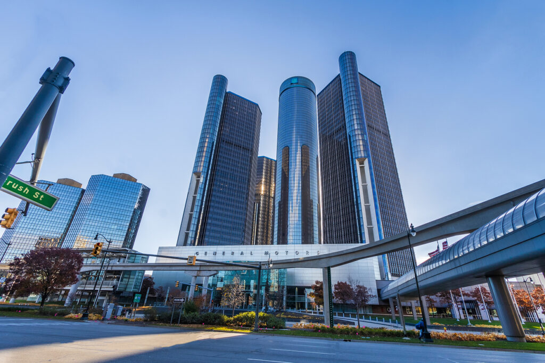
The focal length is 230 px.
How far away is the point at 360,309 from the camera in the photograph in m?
76.3

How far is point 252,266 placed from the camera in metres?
25.5

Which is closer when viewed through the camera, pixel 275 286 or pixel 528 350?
pixel 528 350

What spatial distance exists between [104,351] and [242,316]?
20.6 meters

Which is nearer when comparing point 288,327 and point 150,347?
point 150,347

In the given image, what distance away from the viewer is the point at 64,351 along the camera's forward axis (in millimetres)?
9852

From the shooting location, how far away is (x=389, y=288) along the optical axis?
5578 centimetres

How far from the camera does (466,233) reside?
79.5 feet

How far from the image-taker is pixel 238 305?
2630 inches

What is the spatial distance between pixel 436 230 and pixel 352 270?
5411 centimetres

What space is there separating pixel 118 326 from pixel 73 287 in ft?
206

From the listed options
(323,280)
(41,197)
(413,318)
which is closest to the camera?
(41,197)

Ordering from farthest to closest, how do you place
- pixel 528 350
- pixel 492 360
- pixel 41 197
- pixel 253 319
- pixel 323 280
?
pixel 323 280 > pixel 253 319 > pixel 528 350 > pixel 492 360 > pixel 41 197

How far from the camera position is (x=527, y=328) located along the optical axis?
40.6m

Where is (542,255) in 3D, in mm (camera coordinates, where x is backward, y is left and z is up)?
(-17172, -19823, -5479)

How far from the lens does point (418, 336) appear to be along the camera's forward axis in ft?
73.9

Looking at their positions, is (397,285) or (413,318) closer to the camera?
(397,285)

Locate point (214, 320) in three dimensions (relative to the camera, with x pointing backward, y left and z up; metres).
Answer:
(-28.36, 7.08, -16.93)

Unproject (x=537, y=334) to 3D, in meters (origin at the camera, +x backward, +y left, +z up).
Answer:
(-30.81, -34.94, -20.15)

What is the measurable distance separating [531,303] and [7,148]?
8553cm

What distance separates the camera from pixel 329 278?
35.3m

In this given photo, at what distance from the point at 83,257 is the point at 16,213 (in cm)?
8263

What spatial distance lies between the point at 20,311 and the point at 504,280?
62.4m
